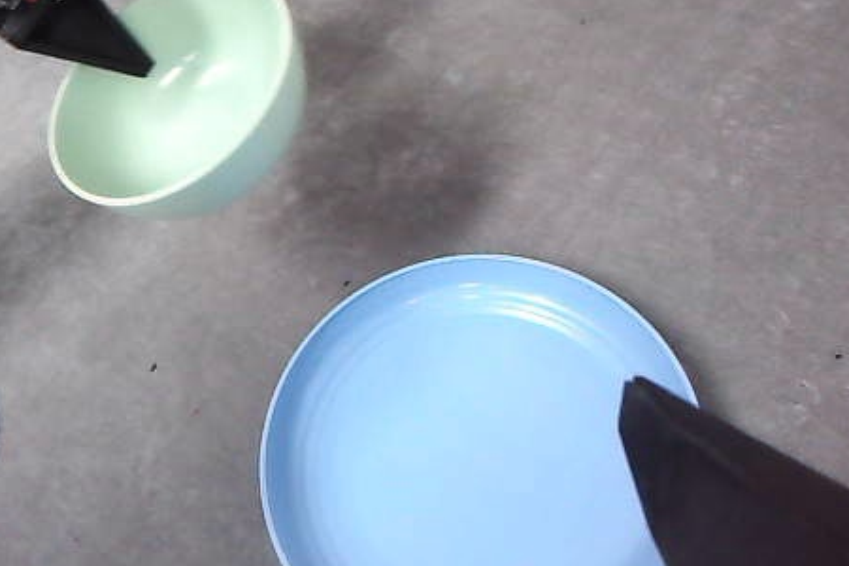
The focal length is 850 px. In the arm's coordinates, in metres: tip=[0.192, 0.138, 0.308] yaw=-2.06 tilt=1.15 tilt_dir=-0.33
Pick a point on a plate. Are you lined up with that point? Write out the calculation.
Plate: pixel (472, 453)
Going straight down, the gripper lands: below the image
Offset right in the image: about -0.010 m
Offset up in the image: about 0.126 m
Image right, in the arm's axes = (cos(yaw), sin(yaw)) = (cos(-2.06), sin(-2.06)) = (-0.470, -0.883)
Image up, in the arm's axes = (-sin(yaw), cos(yaw)) = (0.883, -0.470)
Move = offset right * image right + offset up * image up = -0.010 * (-0.470, -0.883) + 0.126 * (0.883, -0.470) = (0.116, -0.050) m
Target = tip + move = (0.192, 0.138) + (0.116, -0.050) = (0.308, 0.088) m
Length of the move = sqrt(0.116^2 + (-0.050)^2) = 0.126 m
Lined up (within 0.02 m)? 0.126 >= 0.02, so no
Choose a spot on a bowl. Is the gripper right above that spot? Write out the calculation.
Bowl: pixel (183, 97)
Going straight down, the gripper lands: below the image
Offset right in the image: about -0.131 m
Offset up in the image: about 0.305 m
Image right, in the arm's axes = (cos(yaw), sin(yaw)) = (cos(-2.06), sin(-2.06)) = (-0.470, -0.883)
Image up, in the arm's axes = (-sin(yaw), cos(yaw)) = (0.883, -0.470)
Move = offset right * image right + offset up * image up = -0.131 * (-0.470, -0.883) + 0.305 * (0.883, -0.470) = (0.331, -0.028) m
Target = tip + move = (0.192, 0.138) + (0.331, -0.028) = (0.523, 0.110) m
Length of the move = sqrt(0.331^2 + (-0.028)^2) = 0.332 m
Lined up (within 0.02 m)? 0.332 >= 0.02, so no
